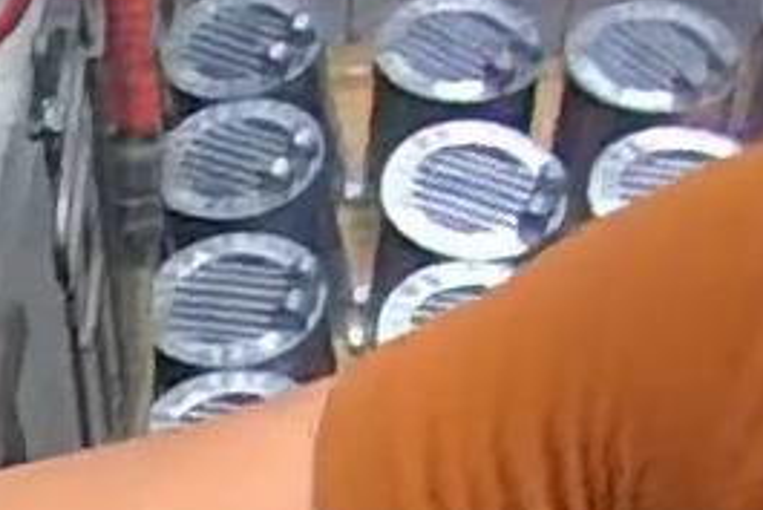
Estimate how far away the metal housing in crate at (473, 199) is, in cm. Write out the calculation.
Edge pixels: (378, 193), (569, 193)
Actual span ≈ 9.3 cm
Apparent span = 569 - 378 = 191 px
Focal length ≈ 1800 px
Distance = focal length · actual span / apparent span = 1800 · 9.3 / 191 = 87.6 cm
